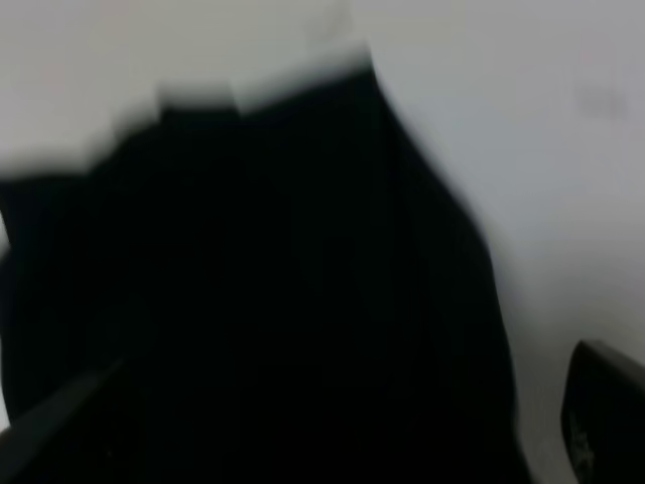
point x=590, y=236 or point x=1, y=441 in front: point x=1, y=441
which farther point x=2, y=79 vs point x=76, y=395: point x=2, y=79
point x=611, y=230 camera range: 30 cm
